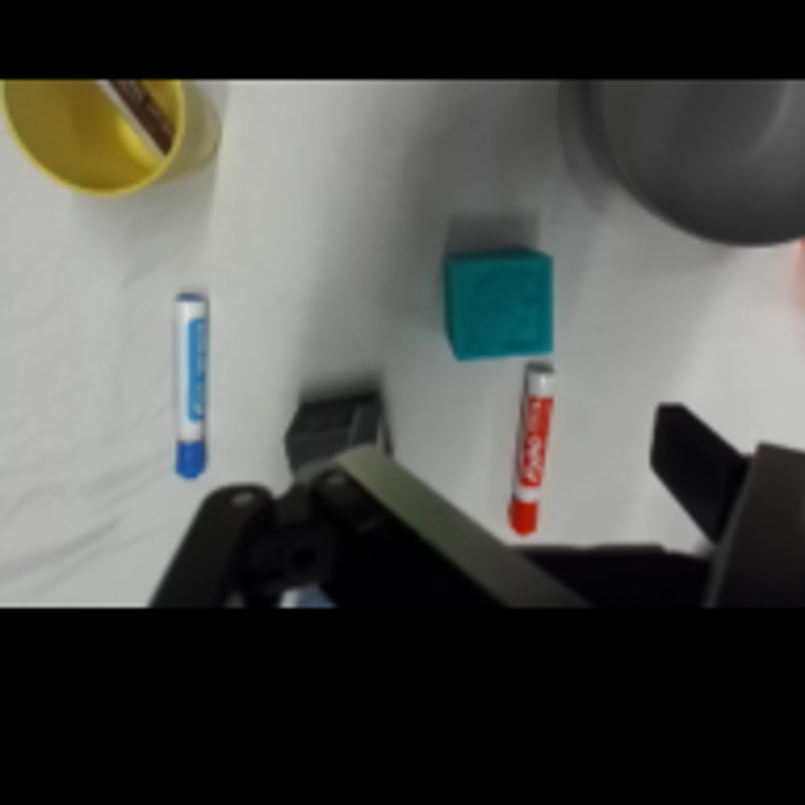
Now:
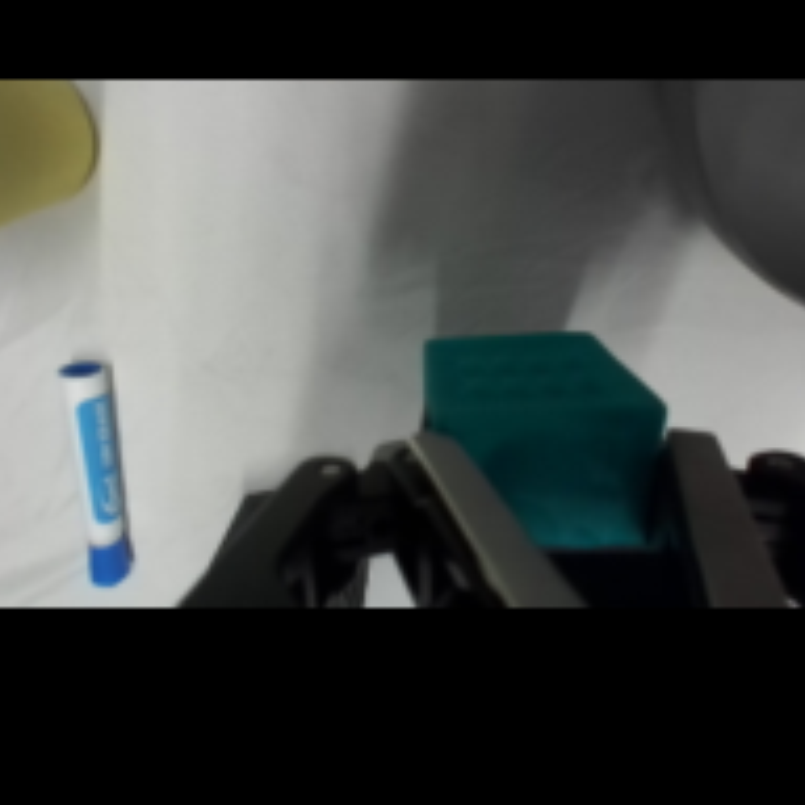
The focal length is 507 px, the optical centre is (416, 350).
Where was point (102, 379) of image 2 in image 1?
[203, 307]
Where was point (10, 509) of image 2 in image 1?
[115, 416]
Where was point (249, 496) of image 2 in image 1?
[304, 404]
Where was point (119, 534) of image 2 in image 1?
[200, 435]
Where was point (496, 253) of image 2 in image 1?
[487, 216]
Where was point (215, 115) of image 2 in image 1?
[302, 119]
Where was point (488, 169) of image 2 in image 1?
[481, 159]
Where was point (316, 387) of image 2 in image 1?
[358, 315]
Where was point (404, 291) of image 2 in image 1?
[424, 242]
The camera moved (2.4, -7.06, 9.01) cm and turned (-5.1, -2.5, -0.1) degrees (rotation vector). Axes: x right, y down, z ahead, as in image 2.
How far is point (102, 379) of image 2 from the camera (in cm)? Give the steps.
In image 1: (203, 307)
Lens distortion: small
With the camera's turn undone = (203, 307) rotated by (5.1, 2.5, 0.1) degrees = (226, 262)
Disparity in x = 226 − 102 = 124 px
Pixels from centre = 226 − 416 = -190 px
Depth = (focal length × move right − pixels from centre × move ahead) ÷ disparity = (507 × 2.4 − (-190) × 9.01) ÷ 124 = (1216.8 − (-1711.9)) ÷ 124 = 2928.7 ÷ 124 = 23.6 cm
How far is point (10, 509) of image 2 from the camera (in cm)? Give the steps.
In image 1: (115, 416)
Lens distortion: small
With the camera's turn undone = (115, 416) rotated by (5.1, 2.5, 0.1) degrees = (146, 369)
Disparity in y = 369 − 509 = -140 px
Pixels from centre = 369 − 350 = 19 px
Depth = (focal length × move down − pixels from centre × move ahead) ÷ disparity = (507 × (-7.06) − 19 × 9.01) ÷ (-140) = (-3579.42 − 171.19) ÷ (-140) = -3750.61 ÷ (-140) = 26.8 cm
